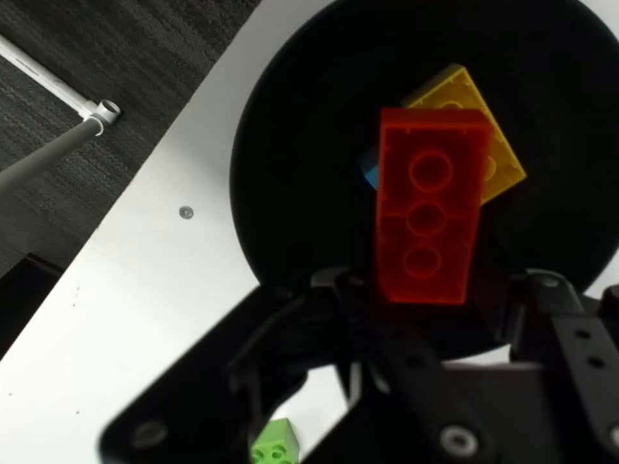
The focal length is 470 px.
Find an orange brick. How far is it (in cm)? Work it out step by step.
Location: (429, 235)
Endpoints: (376, 203), (480, 208)
Size in pixels = sqrt((480 - 376)**2 + (208 - 203)**2) = 104 px
True size ~ 3.3 cm
Depth = focal length * true size / size in pixels = 470 * 3.3 / 104 = 14.9 cm
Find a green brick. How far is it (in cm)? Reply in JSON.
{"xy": [275, 444], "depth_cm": 33.1}
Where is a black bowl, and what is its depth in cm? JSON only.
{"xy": [288, 219], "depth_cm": 25.3}
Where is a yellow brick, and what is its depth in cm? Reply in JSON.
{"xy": [501, 182], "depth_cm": 22.8}
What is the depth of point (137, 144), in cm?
114.8
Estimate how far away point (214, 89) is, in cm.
25.8
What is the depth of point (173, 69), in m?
1.08
